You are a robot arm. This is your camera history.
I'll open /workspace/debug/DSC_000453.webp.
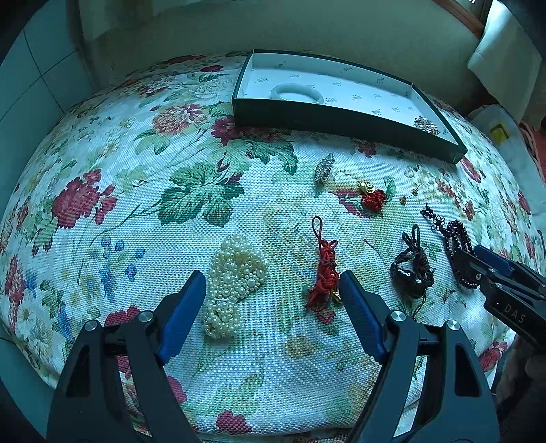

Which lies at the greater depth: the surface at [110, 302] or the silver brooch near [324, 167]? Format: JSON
{"value": "silver brooch near [324, 167]"}
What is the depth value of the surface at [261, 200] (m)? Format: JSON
{"value_m": 0.164}
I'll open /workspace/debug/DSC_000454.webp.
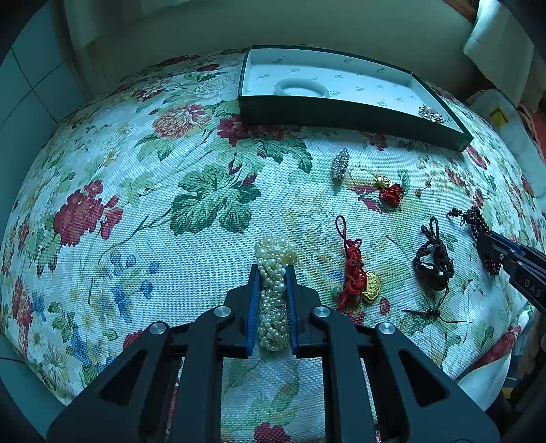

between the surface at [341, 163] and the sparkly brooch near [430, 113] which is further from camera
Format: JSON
{"value": "sparkly brooch near [430, 113]"}
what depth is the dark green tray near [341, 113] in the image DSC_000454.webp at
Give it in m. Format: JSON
{"value_m": 0.186}
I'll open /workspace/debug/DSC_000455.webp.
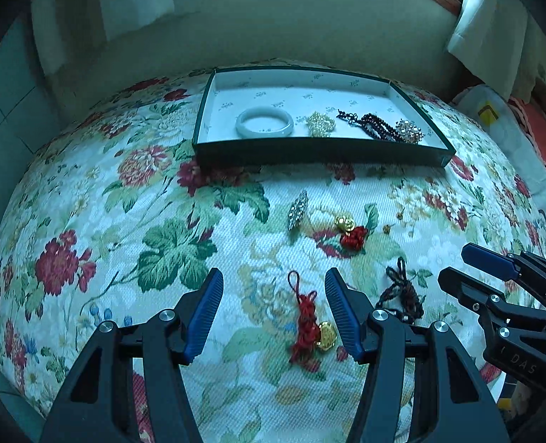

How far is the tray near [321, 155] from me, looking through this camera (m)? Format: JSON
{"value_m": 0.210}
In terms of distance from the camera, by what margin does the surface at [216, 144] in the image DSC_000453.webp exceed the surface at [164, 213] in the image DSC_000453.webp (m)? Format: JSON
{"value_m": 0.041}
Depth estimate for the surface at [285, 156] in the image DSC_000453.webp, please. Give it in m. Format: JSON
{"value_m": 0.191}
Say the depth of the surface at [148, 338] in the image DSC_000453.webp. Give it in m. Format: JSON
{"value_m": 0.056}
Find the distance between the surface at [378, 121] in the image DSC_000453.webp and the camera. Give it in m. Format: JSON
{"value_m": 0.189}
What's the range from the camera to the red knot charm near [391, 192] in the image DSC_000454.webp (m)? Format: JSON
{"value_m": 0.153}
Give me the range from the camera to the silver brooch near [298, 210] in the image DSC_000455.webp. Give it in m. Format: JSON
{"value_m": 0.179}
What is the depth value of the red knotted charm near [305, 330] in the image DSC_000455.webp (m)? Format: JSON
{"value_m": 0.130}
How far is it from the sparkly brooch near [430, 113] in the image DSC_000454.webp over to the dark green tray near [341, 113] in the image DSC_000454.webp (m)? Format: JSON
{"value_m": 0.191}
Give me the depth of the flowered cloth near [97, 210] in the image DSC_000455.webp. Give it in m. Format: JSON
{"value_m": 0.180}
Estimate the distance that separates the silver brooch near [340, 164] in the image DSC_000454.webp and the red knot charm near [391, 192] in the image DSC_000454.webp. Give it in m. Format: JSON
{"value_m": 0.049}
